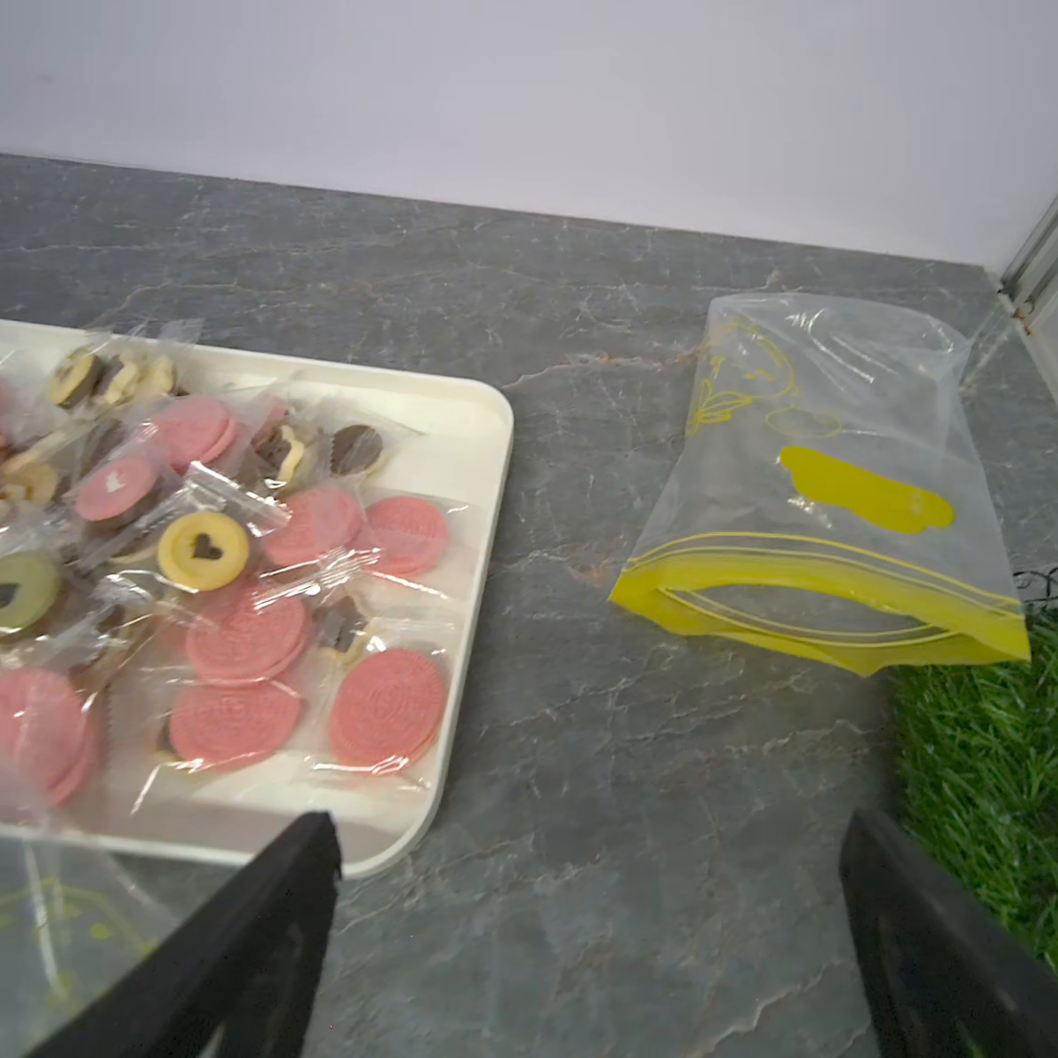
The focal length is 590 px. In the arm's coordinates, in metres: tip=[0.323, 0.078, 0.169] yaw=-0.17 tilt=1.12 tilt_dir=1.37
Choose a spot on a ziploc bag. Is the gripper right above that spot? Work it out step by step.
Ziploc bag: at (860, 494)
Spot straight below the gripper: (563, 933)
Error right in the image: about 0.123 m
Error up in the image: about 0.147 m
Image right, in the arm's axes = (cos(yaw), sin(yaw)) = (cos(-0.17), sin(-0.17)) = (0.986, -0.169)
Image up, in the arm's axes = (-sin(yaw), cos(yaw)) = (0.169, 0.986)
Move = error right * image right + error up * image up = 0.123 * (0.986, -0.169) + 0.147 * (0.169, 0.986) = (0.146, 0.124) m
Goal = tip + move = (0.323, 0.078) + (0.146, 0.124) = (0.469, 0.202) m
Distance to move = sqrt(0.146^2 + 0.124^2) = 0.192 m
Lined up (within 0.02 m)? 0.192 >= 0.02, so no
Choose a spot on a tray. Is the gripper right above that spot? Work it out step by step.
Tray: at (460, 465)
Spot straight below the gripper: (563, 933)
Error right in the image: about -0.061 m
Error up in the image: about 0.196 m
Image right, in the arm's axes = (cos(yaw), sin(yaw)) = (cos(-0.17), sin(-0.17)) = (0.986, -0.169)
Image up, in the arm's axes = (-sin(yaw), cos(yaw)) = (0.169, 0.986)
Move = error right * image right + error up * image up = -0.061 * (0.986, -0.169) + 0.196 * (0.169, 0.986) = (-0.027, 0.204) m
Goal = tip + move = (0.323, 0.078) + (-0.027, 0.204) = (0.296, 0.282) m
Distance to move = sqrt((-0.027)^2 + 0.204^2) = 0.206 m
Lined up (within 0.02 m)? 0.206 >= 0.02, so no
